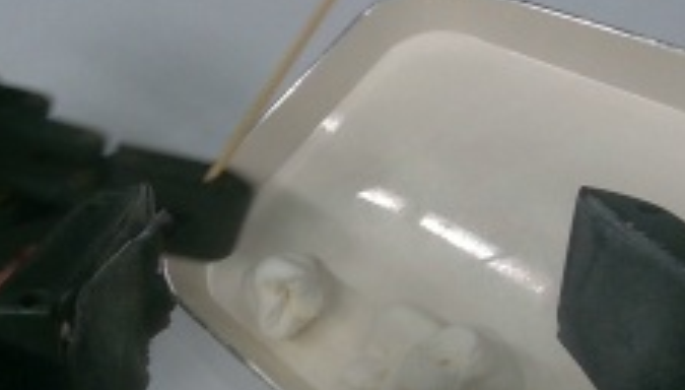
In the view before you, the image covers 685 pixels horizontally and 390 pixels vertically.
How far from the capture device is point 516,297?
19.1 cm

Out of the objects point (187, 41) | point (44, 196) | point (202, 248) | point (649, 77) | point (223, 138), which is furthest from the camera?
point (187, 41)

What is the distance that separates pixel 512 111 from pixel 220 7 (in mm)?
152

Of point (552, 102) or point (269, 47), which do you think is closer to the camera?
point (552, 102)

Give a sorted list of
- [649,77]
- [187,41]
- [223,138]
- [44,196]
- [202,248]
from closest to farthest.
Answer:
[44,196]
[202,248]
[649,77]
[223,138]
[187,41]

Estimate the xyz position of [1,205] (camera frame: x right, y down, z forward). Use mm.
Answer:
(-80, 2, 149)

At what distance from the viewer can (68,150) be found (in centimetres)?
16.6

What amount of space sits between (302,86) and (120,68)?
0.11m

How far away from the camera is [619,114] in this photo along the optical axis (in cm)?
21.4

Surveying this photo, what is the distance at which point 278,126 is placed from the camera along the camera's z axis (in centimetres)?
23.6

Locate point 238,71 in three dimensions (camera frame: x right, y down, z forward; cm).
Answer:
(-4.4, -5.2, 28.0)

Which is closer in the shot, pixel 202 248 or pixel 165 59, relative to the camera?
pixel 202 248

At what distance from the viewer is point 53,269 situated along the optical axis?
71 mm

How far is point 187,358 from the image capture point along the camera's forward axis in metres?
0.21

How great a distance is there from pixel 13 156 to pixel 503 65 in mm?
163

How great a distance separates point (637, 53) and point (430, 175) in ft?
0.24

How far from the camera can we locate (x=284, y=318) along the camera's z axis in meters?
0.20

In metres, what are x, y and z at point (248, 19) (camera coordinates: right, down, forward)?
(-0.043, -0.079, 0.297)

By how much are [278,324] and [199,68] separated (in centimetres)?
13.4

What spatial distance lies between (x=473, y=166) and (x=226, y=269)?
89 millimetres

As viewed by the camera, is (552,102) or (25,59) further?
(25,59)

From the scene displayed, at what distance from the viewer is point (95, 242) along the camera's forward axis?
78 millimetres

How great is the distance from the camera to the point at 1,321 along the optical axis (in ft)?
0.21
